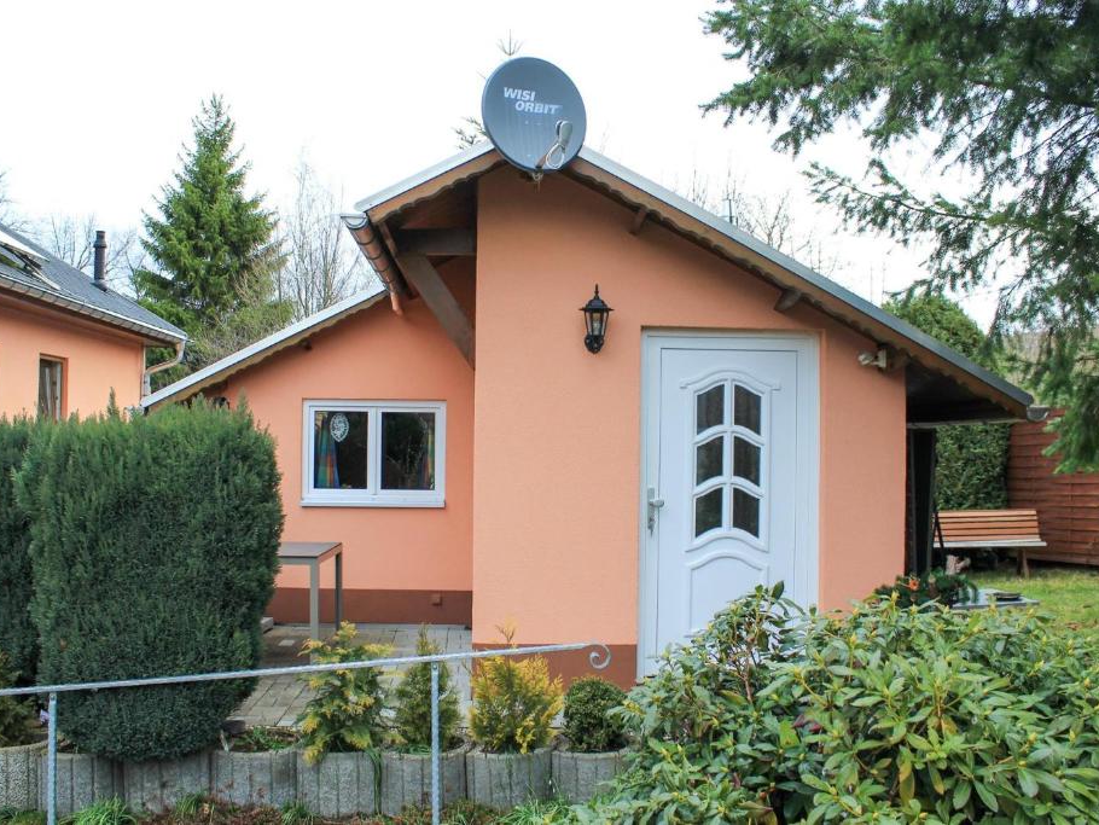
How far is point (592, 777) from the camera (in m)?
4.723
